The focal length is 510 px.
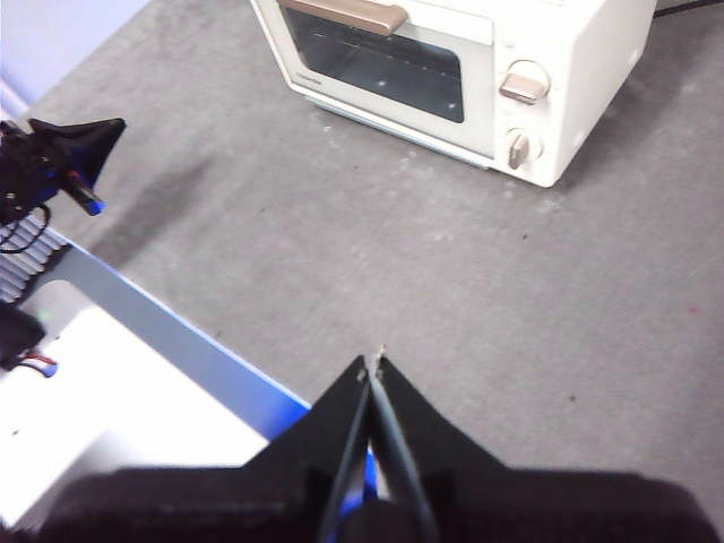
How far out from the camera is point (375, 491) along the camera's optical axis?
0.641 ft

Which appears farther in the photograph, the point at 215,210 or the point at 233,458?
the point at 215,210

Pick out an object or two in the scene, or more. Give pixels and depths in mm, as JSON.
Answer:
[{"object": "oven", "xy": [453, 68], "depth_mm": 456}]

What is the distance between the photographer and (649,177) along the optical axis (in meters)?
0.517

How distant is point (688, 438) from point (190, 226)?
0.543 m

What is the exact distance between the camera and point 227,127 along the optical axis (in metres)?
0.684

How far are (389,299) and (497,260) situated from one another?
0.114 meters

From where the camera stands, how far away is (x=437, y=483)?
0.218ft

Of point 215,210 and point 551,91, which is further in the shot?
point 215,210

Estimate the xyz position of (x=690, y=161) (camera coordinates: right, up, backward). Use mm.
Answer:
(322, 110, -517)

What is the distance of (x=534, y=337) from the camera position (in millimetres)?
463

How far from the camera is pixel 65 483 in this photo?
0.484 metres

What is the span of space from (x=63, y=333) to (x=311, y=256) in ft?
0.949

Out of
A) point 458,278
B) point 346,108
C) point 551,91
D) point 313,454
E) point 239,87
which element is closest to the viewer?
point 313,454

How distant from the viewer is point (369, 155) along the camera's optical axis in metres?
0.609

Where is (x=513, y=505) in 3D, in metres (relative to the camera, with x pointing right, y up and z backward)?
(0.015, -0.025, -0.054)

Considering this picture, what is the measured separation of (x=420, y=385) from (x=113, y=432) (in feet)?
0.993

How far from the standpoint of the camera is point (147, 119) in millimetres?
725
